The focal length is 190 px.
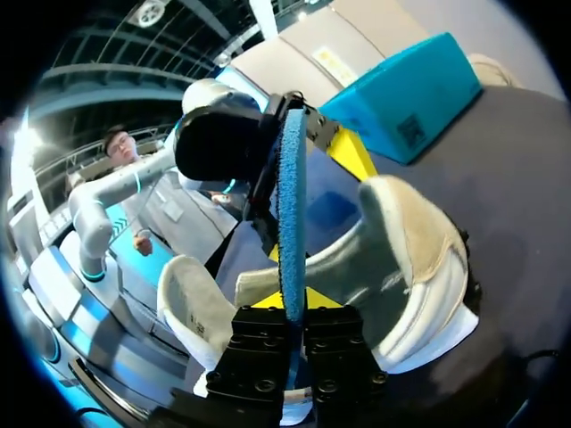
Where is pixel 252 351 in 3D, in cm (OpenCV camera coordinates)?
(-1.9, 5.4, 6.1)

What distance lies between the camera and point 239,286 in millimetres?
120

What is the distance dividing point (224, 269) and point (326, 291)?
57.0 centimetres

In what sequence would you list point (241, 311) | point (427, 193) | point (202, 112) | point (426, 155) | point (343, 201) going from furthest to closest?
point (343, 201) > point (426, 155) > point (427, 193) > point (202, 112) > point (241, 311)

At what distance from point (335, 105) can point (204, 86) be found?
252 millimetres

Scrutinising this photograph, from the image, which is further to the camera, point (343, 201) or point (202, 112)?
point (343, 201)

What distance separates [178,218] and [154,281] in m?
1.759

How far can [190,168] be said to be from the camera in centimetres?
14.1

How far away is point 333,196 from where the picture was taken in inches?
14.88

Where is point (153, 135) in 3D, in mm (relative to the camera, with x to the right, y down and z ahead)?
(-4472, -2609, 4098)

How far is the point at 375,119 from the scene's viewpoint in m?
0.228

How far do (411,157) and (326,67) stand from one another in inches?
79.01

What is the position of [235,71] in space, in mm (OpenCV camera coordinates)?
(-600, -1401, 1301)

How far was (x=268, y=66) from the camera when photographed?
1.405 meters

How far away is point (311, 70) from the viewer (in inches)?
60.38

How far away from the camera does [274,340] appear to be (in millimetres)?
68

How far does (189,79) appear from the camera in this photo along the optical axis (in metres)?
3.738

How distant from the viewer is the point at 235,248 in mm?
690

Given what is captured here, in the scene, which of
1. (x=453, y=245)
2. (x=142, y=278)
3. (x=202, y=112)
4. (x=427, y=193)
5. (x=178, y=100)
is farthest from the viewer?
(x=178, y=100)

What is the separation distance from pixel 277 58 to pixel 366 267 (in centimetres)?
213.6

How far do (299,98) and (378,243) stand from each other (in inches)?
4.90

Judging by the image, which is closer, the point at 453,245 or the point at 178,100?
the point at 453,245

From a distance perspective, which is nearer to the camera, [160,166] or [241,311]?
[241,311]
